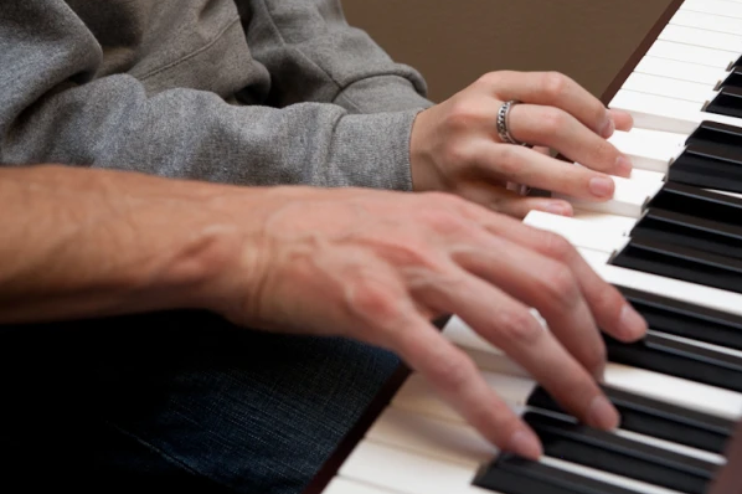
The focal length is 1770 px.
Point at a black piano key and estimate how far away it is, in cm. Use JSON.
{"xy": [655, 418], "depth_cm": 73.3}
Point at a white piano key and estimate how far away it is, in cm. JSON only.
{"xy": [611, 379], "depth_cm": 75.5}
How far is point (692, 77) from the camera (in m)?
0.99
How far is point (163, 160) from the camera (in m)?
1.01
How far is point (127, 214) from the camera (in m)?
0.80
